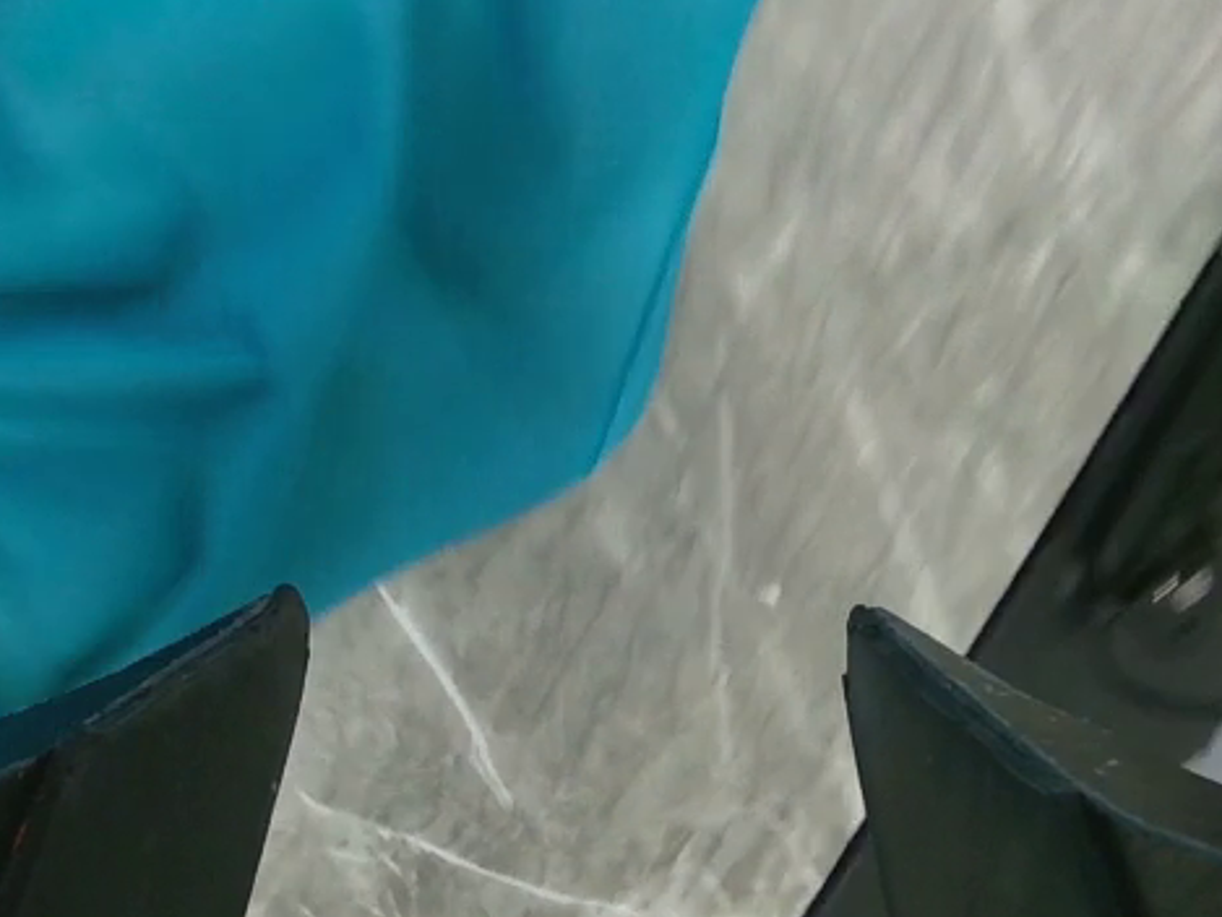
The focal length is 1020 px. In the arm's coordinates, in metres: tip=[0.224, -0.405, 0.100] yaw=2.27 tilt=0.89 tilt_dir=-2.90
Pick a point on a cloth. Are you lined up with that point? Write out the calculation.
Cloth: at (238, 212)
Where the gripper would land if it went straight down: (416, 552)
Offset right in the image ≈ -0.036 m
Offset up in the image ≈ 0.064 m
Image right, in the arm's axes = (cos(yaw), sin(yaw)) = (cos(2.27), sin(2.27)) = (-0.644, 0.765)
Image up, in the arm's axes = (-sin(yaw), cos(yaw)) = (-0.765, -0.644)
Move = offset right × image right + offset up × image up = -0.036 × (-0.644, 0.765) + 0.064 × (-0.765, -0.644) = (-0.026, -0.069) m
Target = tip + move = (0.224, -0.405) + (-0.026, -0.069) = (0.198, -0.474) m
Distance to move = √((-0.026)² + (-0.069)²) = 0.074 m
Lined up (within 0.02 m)? 0.074 ≥ 0.02, so no
